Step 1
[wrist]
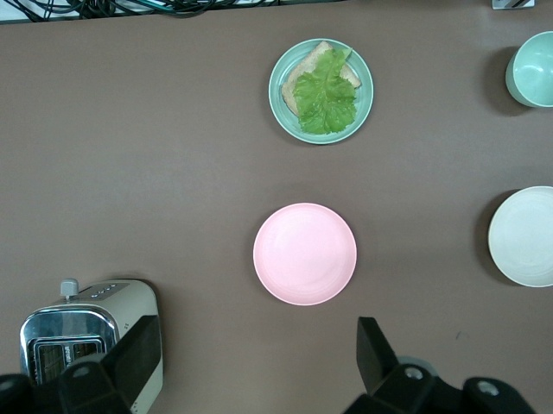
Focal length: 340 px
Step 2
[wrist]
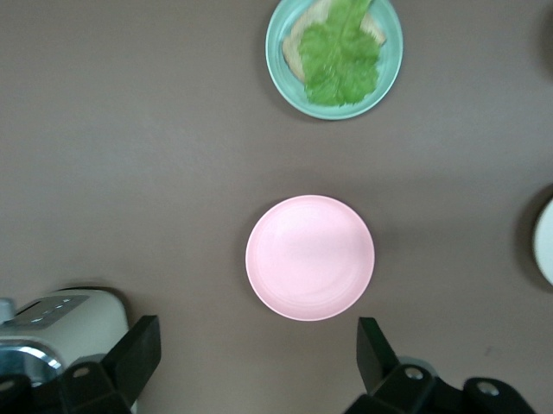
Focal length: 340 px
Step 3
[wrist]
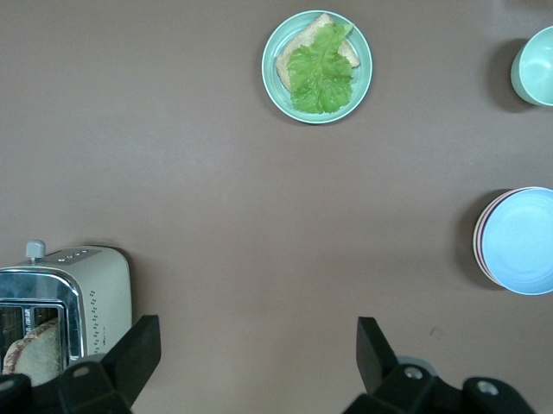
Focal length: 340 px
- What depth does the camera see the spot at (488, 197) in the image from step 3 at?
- 64.4 centimeters.
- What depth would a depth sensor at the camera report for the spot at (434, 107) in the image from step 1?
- 65.3 centimeters.
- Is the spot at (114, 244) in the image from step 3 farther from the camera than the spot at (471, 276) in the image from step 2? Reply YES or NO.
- YES.
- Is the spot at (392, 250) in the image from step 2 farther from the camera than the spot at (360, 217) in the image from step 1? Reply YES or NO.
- NO.
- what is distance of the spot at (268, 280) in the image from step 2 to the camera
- 53.4 centimeters.
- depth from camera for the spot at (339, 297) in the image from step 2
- 53.4 centimeters.
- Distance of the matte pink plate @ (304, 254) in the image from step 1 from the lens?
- 66.2 centimeters.
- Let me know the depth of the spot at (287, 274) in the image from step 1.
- 66.2 centimeters.
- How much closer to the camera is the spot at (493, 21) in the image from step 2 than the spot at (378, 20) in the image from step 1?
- 14.4 centimeters.
